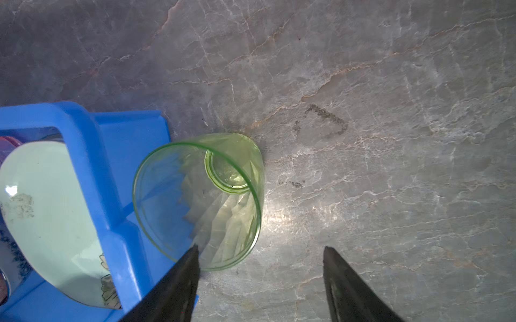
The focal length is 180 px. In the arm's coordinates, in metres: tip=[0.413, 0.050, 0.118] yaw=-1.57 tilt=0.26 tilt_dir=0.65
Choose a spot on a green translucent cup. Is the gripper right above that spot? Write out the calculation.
Green translucent cup: pixel (215, 182)
Going straight down, the gripper lands at: (274, 178)
Error right in the image ~ -0.066 m
Error up in the image ~ -0.007 m
Image right, in the arm's axes = (cos(yaw), sin(yaw)) = (cos(-1.57), sin(-1.57)) = (0.001, -1.000)
Image up, in the arm's axes = (-sin(yaw), cos(yaw)) = (1.000, 0.001)
Move = error right * image right + error up * image up = -0.066 * (0.001, -1.000) + (-0.007) * (1.000, 0.001) = (-0.007, 0.066) m
New position = tip + move = (0.413, 0.050) + (-0.007, 0.066) = (0.406, 0.116) m
Distance to move = sqrt((-0.007)**2 + 0.066**2) = 0.066 m
Lined up (within 0.02 m)? 0.066 >= 0.02, so no
